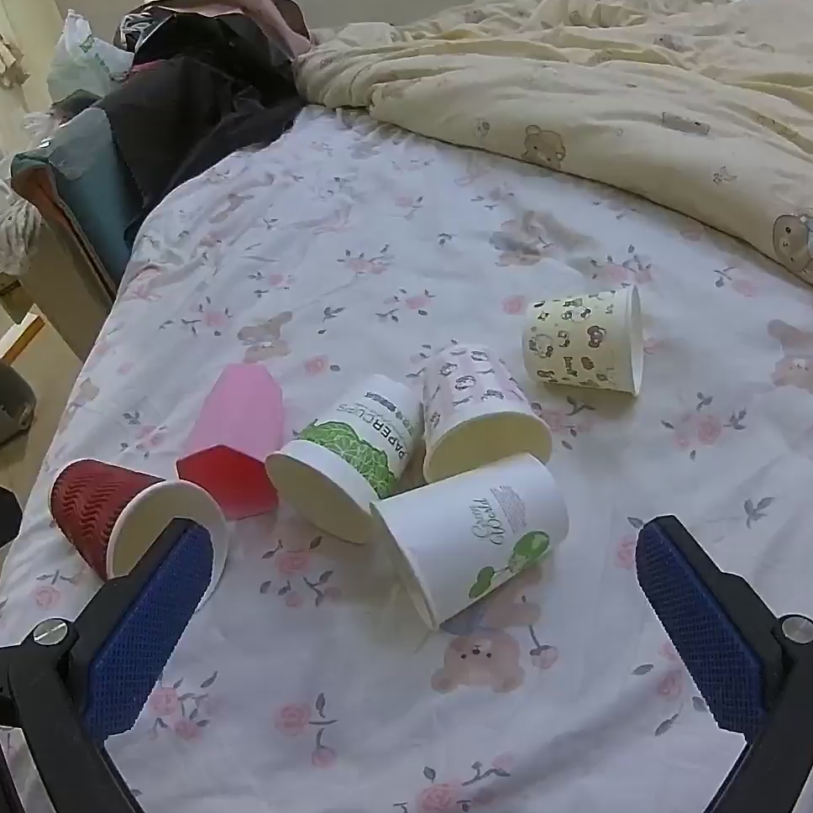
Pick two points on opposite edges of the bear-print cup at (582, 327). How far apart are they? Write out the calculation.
Real size ≈ 5.7 cm
Opposite edges: (582, 295), (582, 386)
Apparent size = 386 - 295 = 91 px
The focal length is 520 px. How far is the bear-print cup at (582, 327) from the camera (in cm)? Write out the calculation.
Distance = focal length · real size / apparent size = 520 · 5.7 / 91 = 32.6 cm
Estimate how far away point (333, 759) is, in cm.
20.1
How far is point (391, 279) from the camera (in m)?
0.47
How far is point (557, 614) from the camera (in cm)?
23.6
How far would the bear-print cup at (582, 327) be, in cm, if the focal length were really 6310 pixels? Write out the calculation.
Distance = focal length · real size / apparent size = 6310 · 5.7 / 91 = 395.2 cm
